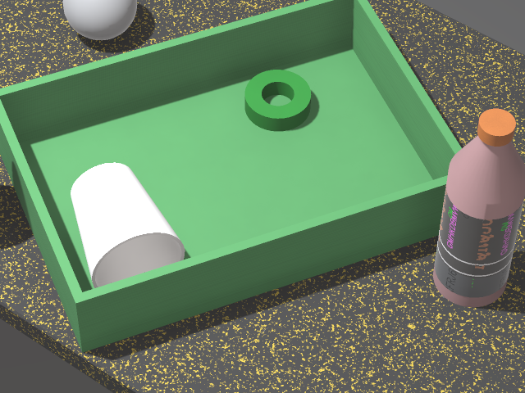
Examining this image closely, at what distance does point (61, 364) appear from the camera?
7.368 feet

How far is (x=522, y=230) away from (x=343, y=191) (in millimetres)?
172

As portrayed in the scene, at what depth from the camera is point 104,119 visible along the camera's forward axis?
1657 mm

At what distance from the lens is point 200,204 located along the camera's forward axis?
159.2 cm

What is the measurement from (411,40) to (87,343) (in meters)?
0.489

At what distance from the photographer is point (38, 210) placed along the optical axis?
149.3 cm

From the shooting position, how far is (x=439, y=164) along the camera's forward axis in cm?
158.5

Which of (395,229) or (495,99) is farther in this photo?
(495,99)

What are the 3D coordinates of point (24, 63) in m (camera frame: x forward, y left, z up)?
(1.707, 0.240, 0.134)

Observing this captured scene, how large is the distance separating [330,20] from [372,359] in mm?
374

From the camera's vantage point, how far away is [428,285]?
5.048 feet

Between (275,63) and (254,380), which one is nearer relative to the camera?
(254,380)

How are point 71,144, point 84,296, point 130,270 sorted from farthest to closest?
point 71,144
point 130,270
point 84,296

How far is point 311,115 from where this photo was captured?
1663mm

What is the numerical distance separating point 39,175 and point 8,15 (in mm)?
223

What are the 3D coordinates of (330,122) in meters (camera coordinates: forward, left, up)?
(1.657, -0.066, 0.073)

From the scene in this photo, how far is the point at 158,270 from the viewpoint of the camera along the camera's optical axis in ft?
4.768
